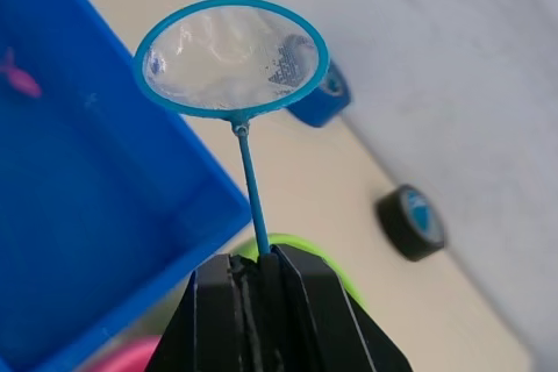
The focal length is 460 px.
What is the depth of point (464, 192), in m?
0.678
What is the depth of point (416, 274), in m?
0.571
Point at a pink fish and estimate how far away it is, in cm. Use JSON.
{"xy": [20, 79], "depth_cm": 31.7}
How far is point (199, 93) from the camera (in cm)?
18.3
